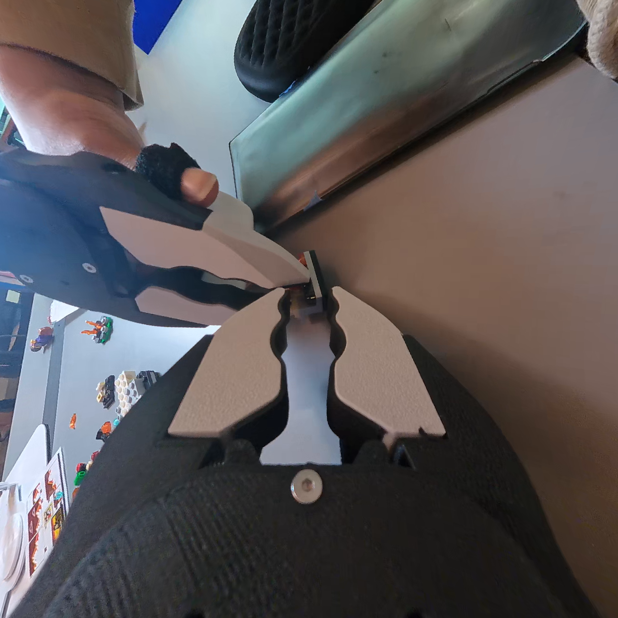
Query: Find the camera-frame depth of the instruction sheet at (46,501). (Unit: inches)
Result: 11.4 inches
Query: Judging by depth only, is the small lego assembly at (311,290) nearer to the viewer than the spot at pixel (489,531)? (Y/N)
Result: N
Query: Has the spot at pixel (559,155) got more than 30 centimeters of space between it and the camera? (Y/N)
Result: N
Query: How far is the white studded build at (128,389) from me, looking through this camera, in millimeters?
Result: 221 millimeters
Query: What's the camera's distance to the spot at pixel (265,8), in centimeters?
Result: 22.3 centimeters
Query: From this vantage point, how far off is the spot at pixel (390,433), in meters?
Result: 0.063 meters
